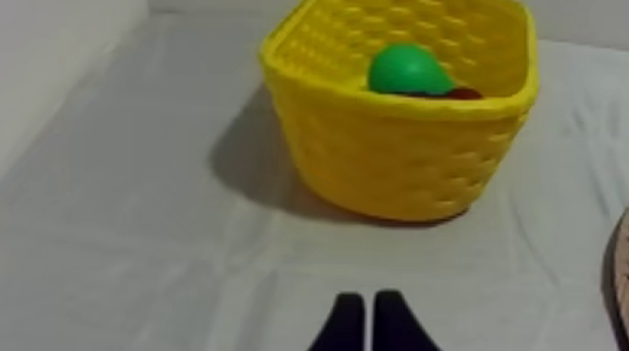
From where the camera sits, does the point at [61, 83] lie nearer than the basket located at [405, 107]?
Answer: No.
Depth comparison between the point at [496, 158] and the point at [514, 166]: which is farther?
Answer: The point at [514, 166].
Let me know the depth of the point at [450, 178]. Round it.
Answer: About 14 inches.
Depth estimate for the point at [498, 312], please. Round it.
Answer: About 13 inches.
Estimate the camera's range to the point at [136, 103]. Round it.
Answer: About 21 inches.
